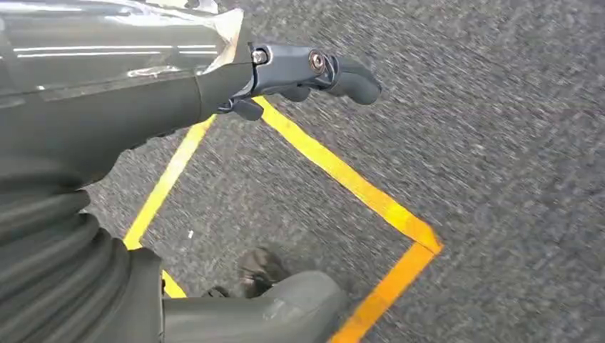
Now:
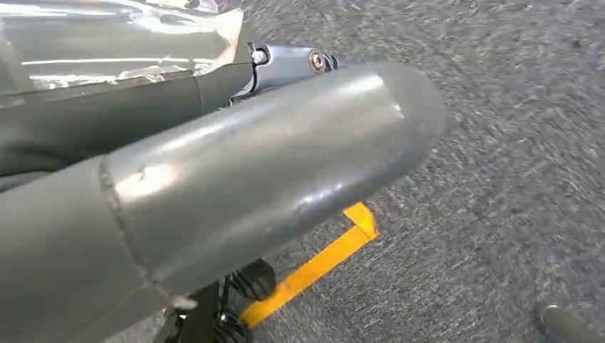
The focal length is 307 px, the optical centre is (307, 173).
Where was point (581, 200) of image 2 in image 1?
out of view
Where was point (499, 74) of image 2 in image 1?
[530, 55]
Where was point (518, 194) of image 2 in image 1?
[590, 173]
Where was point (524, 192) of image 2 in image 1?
[597, 169]
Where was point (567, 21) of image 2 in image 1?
out of view
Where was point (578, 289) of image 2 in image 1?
out of view
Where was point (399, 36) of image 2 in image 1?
[415, 45]
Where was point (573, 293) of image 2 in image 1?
out of view
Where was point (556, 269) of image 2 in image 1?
out of view
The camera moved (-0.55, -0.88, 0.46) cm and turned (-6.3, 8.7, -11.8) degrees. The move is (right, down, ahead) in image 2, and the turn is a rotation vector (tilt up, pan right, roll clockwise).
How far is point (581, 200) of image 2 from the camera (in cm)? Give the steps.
In image 1: out of view, so can't triangulate
Depth by eye ≈ 58.0 cm
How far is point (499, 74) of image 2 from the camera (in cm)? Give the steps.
In image 1: (530, 55)
Lens distortion: small
With the camera's turn undone = (530, 55) rotated by (6.3, -8.7, 11.8) degrees = (493, 70)
Shift in x = 493 - 499 = -6 px, too small to triangulate
Depth by eye ≈ 59.1 cm
